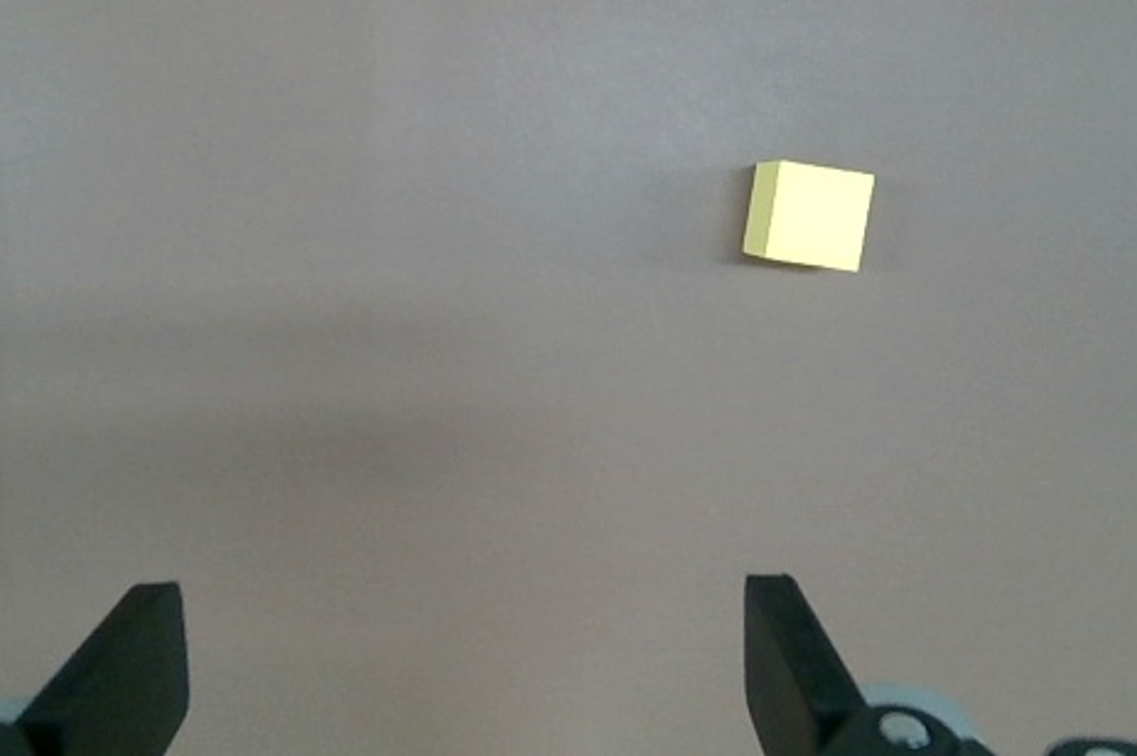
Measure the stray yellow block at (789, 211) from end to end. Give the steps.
Actual size ≈ 7.4 cm
Edge pixels: (749, 205), (865, 224)
Apparent size = √((865 − 749)² + (224 − 205)²) = 118 px
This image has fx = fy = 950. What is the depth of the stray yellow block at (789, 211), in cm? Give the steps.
Distance = focal length × actual size / apparent size = 950 × 7.4 / 118 = 59.6 cm
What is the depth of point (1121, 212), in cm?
65.3
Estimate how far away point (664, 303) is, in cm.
65.4
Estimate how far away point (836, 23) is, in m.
0.640
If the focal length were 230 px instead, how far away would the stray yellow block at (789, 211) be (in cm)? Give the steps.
Distance = focal length × actual size / apparent size = 230 × 7.4 / 118 = 14.4 cm
